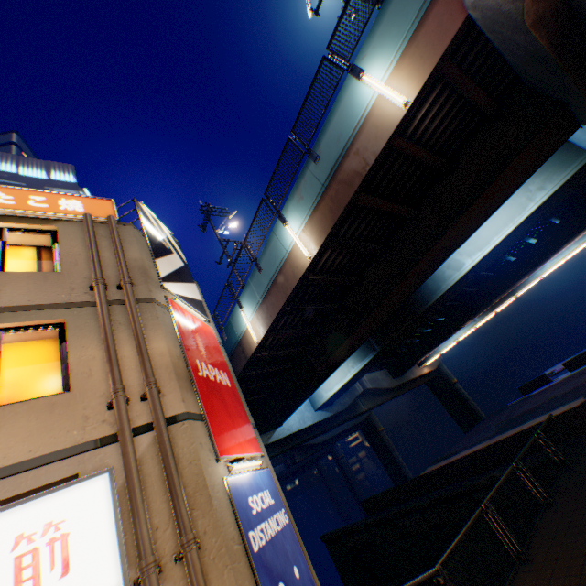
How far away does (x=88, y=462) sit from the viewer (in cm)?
457

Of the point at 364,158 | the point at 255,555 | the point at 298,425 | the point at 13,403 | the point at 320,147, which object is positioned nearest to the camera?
the point at 13,403

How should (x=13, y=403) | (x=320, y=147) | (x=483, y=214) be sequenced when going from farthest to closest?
1. (x=483, y=214)
2. (x=320, y=147)
3. (x=13, y=403)

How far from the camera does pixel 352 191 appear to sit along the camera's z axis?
8641 millimetres

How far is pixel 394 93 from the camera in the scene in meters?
7.36

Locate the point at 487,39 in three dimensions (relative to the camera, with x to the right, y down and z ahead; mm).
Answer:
(4724, -6146, 7113)

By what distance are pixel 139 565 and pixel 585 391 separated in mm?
24105

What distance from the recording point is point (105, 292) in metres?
6.36

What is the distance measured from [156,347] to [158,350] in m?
0.09

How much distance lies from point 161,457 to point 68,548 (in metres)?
1.40

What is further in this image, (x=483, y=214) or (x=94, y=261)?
(x=483, y=214)

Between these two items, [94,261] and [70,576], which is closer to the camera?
[70,576]

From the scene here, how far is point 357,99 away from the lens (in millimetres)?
8273

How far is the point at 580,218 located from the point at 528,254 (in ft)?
11.3

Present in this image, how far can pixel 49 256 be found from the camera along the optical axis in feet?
24.3

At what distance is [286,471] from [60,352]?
61827mm

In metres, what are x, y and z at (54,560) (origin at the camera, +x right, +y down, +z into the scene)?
(-2.94, 3.30, 3.62)

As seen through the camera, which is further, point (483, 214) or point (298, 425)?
point (298, 425)

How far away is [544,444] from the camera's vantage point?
10281 millimetres

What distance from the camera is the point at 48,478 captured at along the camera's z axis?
4254 millimetres

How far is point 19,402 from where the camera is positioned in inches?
185

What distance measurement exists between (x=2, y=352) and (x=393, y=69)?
10.4 meters

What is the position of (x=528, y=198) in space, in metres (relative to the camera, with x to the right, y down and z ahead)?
(10.01, -4.03, 12.45)
